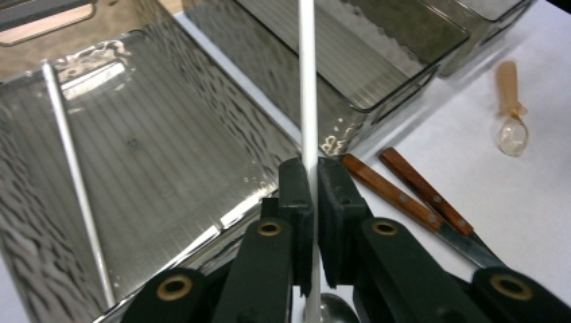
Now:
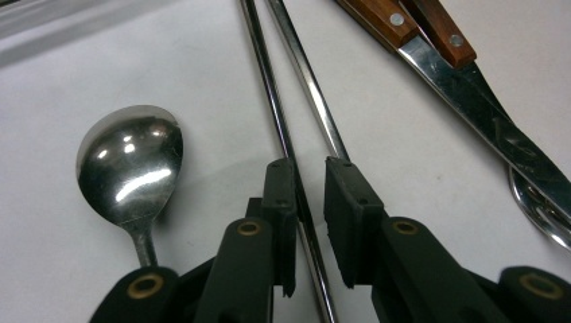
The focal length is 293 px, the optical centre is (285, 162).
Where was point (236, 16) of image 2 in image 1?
hidden
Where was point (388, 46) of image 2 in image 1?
[430, 230]
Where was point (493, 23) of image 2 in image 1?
[472, 200]
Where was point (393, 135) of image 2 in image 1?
hidden
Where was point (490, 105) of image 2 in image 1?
[489, 255]
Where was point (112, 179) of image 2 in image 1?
out of view
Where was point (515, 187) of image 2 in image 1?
hidden
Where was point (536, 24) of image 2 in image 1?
[492, 197]
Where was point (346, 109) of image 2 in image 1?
hidden
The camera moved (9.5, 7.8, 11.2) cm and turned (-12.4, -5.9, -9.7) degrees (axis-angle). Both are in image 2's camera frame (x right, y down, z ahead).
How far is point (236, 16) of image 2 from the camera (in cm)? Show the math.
Same point in image 1: hidden, so can't triangulate
Depth ≈ 13.2 cm
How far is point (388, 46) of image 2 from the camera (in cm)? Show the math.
Same point in image 1: (430, 230)
Lens distortion: small
Corrected for the turn = (430, 230) rotated by (12.4, 5.9, 9.7) degrees = (455, 194)
Shift in y = 194 - 46 = 148 px
Pixels from centre = 194 - 162 = 32 px
Depth = (focal length × move down - pixels from centre × move ahead) / shift = (293 × 7.8 - 32 × 11.2) / 148 = (2285.4 - 358.4) / 148 = 1927 / 148 = 13.0 cm
